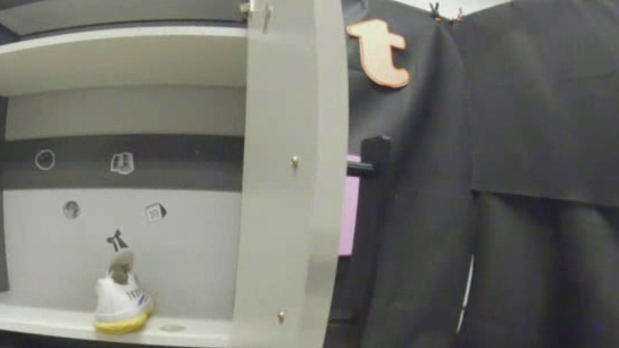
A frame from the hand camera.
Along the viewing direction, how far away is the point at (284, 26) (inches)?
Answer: 9.7 in
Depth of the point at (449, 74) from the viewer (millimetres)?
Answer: 1135 mm
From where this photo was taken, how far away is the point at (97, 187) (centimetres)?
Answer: 62.4 cm
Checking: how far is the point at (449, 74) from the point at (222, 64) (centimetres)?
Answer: 86.2 cm
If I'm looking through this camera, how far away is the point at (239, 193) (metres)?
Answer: 0.700 m
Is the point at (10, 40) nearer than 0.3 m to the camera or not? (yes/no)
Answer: No
